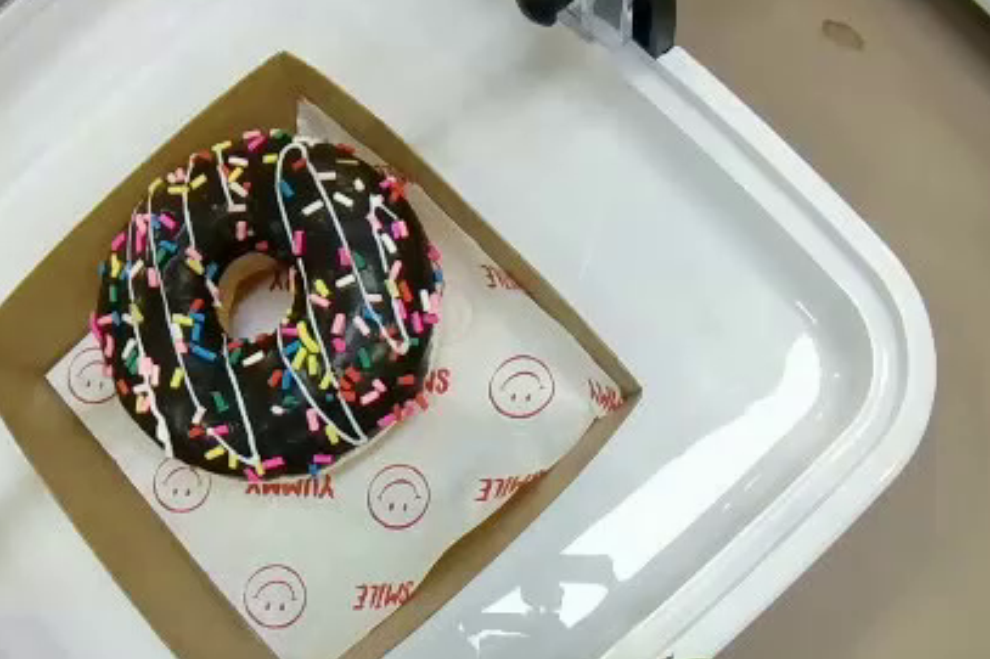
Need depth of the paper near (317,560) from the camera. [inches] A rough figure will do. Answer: Around 10 inches
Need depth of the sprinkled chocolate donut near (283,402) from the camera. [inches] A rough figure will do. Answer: Around 8 inches
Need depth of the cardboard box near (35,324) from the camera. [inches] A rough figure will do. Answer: Around 10 inches
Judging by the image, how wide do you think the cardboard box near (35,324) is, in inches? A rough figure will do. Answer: Around 5 inches
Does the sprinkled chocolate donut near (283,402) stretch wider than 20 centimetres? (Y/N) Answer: N
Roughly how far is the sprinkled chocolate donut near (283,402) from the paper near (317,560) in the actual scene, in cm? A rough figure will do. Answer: Around 5 centimetres
